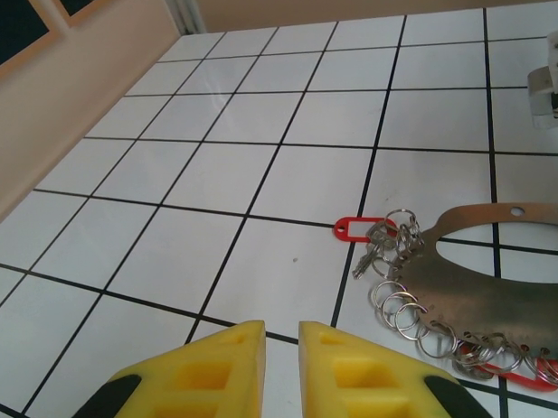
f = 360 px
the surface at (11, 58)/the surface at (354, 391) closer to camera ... surface at (354, 391)
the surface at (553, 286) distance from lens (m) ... 0.226
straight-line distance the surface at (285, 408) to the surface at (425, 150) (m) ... 0.248
